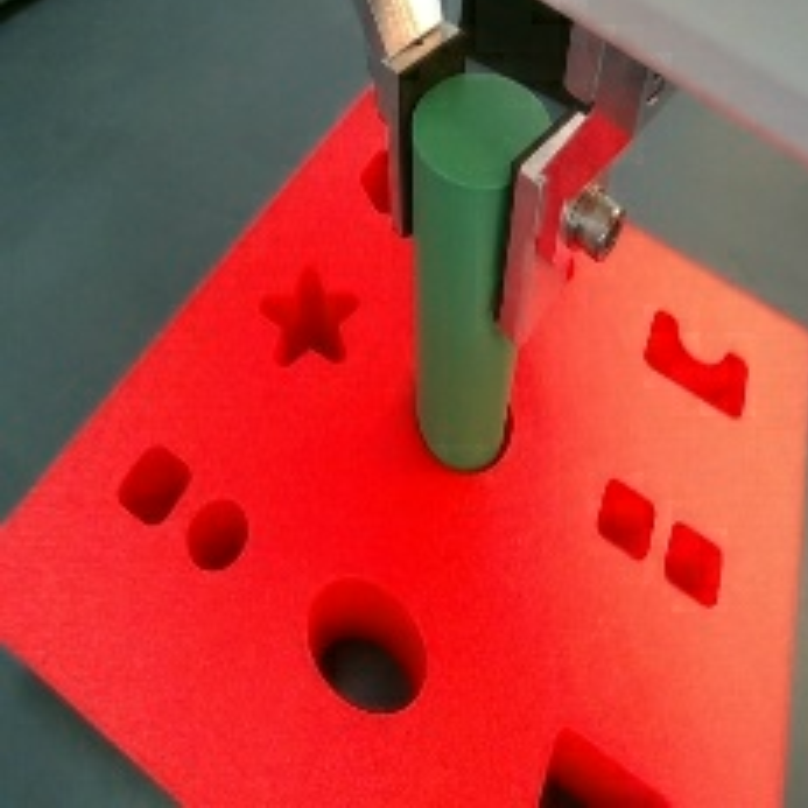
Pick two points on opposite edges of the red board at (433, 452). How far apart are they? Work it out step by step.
True size: about 26.0 cm
Edge pixels: (68, 452), (806, 452)
Size in pixels = 806 - 68 = 738 px
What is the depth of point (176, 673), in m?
0.148
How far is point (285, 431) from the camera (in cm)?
18.5
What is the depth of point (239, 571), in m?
0.162
